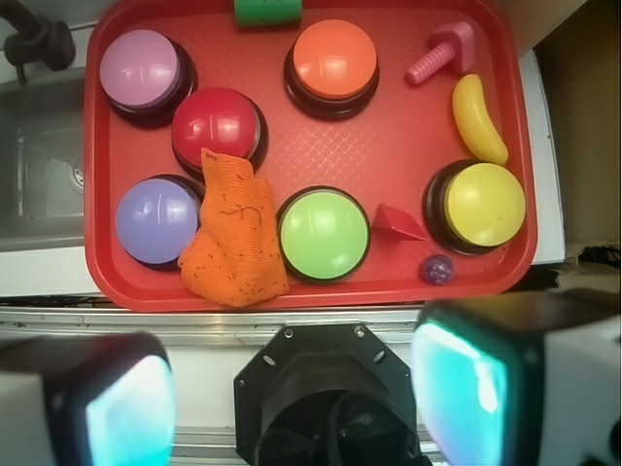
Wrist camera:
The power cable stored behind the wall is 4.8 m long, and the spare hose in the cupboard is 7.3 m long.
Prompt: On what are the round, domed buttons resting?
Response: The buttons are resting on a red tray.

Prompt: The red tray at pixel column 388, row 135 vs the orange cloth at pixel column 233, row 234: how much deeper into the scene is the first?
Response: roughly 6.2 cm

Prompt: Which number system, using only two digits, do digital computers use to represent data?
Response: The binary system

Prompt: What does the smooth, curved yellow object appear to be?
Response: It appears to be a toy banana.

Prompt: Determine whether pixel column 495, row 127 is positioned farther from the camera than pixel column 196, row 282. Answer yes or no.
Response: yes

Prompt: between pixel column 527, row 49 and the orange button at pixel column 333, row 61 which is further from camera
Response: pixel column 527, row 49

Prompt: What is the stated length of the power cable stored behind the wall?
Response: The power cable is stated to be 4.8 m long.

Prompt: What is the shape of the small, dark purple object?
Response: Round, like a ball

